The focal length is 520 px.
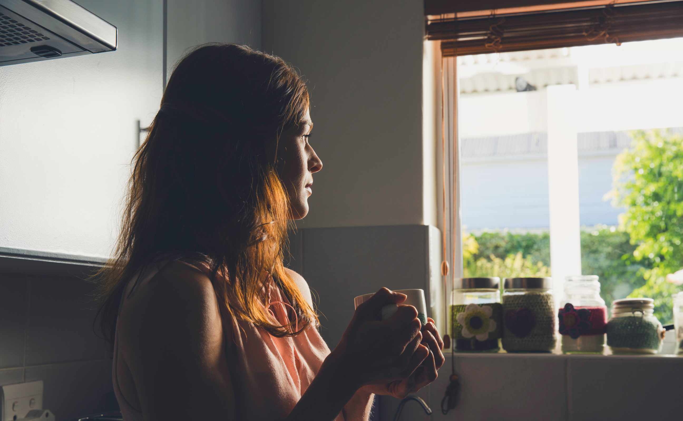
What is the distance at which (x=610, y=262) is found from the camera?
162 cm

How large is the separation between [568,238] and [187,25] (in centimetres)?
124

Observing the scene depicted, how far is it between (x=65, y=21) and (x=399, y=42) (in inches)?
42.1

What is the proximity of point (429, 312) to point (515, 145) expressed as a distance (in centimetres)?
79

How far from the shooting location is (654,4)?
1.48 metres

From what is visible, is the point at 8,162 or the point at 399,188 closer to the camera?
the point at 8,162

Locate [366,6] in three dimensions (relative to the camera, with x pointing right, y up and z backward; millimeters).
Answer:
(76, 605, -1551)

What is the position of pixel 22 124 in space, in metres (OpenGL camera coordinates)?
(-0.46, 0.13, -0.76)

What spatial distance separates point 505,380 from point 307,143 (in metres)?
0.92

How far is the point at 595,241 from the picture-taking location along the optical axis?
1.64 meters

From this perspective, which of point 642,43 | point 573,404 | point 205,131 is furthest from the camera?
point 642,43

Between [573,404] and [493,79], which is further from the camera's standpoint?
[493,79]

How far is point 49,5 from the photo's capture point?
59 centimetres

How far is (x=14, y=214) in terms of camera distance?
74 centimetres

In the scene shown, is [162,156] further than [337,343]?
No

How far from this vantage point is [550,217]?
1.63 meters

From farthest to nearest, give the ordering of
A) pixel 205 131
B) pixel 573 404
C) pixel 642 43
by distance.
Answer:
pixel 642 43 → pixel 573 404 → pixel 205 131

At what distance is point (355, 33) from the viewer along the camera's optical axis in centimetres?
155

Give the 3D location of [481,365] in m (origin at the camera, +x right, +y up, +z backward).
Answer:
(0.37, -0.41, -1.37)

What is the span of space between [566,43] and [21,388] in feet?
5.39

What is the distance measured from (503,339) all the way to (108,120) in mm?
1096

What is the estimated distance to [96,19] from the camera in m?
0.68

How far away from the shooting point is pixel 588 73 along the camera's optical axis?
5.41ft
